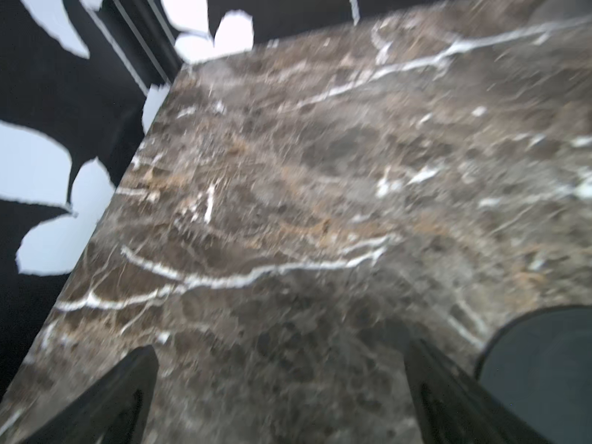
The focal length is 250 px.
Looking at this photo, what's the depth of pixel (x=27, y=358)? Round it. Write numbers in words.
nineteen centimetres
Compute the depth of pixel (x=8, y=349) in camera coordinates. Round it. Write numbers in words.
twenty-one centimetres
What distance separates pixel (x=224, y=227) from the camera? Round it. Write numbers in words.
twenty-one centimetres
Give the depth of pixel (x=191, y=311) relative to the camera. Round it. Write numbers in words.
eighteen centimetres
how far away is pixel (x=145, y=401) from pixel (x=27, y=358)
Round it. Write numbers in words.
twenty centimetres
